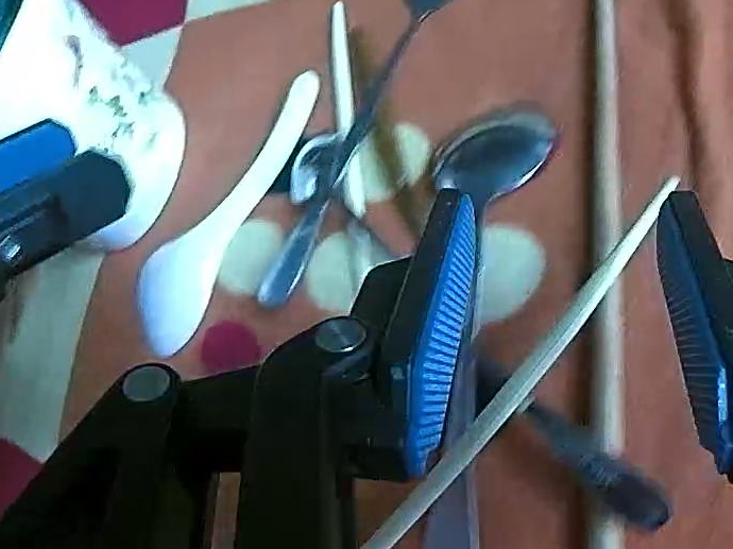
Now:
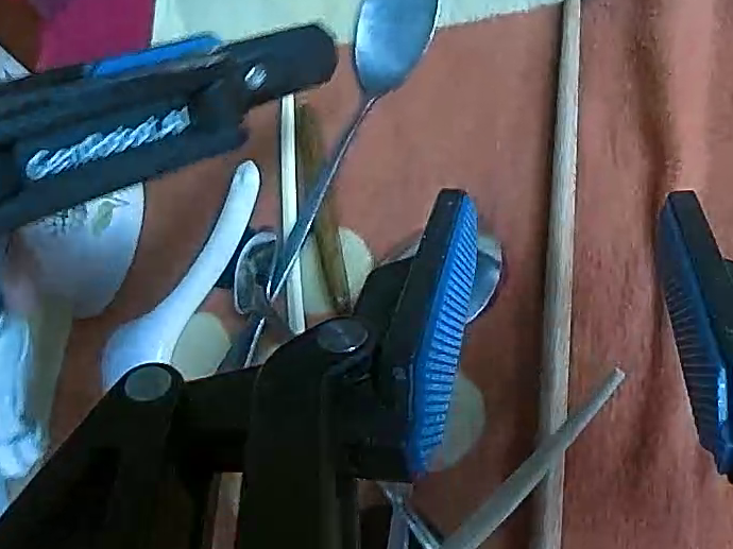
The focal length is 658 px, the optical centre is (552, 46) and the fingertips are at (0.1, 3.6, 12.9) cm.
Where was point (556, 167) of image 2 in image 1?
[597, 54]
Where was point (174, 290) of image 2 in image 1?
[222, 202]
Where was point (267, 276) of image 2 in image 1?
[326, 171]
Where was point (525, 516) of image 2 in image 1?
[585, 337]
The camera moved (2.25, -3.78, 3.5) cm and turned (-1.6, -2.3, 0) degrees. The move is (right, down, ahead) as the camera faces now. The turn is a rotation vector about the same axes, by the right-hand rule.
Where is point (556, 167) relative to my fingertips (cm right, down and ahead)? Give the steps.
Match in image 1: (597, 54)
Lens distortion: small
Corrected for the turn = (597, 54) rotated by (1.6, 2.3, 0) degrees = (624, 36)
Disparity in y = 36 - 167 = -131 px
Pixels from centre = 36 - 46 = -10 px
Depth = (focal length * move down - pixels from centre * move ahead) / disparity = (658 * (-3.78) - (-10) * 3.5) / (-131) = (-2487.24 - (-35)) / (-131) = -2452.24 / (-131) = 18.7 cm
Right of the camera = (x - centre x) * depth / focal length = (556 - 552) * 18.7 / 658 = 0.1 cm
Down from the camera = (y - centre y) * depth / focal length = (167 - 46) * 18.7 / 658 = 3.4 cm
From the fingertips = (right, down, depth) - fingertips = (0.1, 3.4, 18.7) - (0.1, 3.6, 12.9) = (0.0, -0.2, 5.8) cm
Between the fingers? no
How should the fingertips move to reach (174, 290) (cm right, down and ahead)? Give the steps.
Match in image 1: (222, 202)
Lens distortion: too large to triangulate
Estimated depth ≈ 21.6 cm
Right of the camera ≈ -15.0 cm
Down from the camera ≈ 9.7 cm
From the fingertips = (right, down, depth) - fingertips = (-15.0, 9.7, 21.6) - (0.1, 3.6, 12.9) = (-15.1, 6.1, 8.7) cm
Between the fingers? no
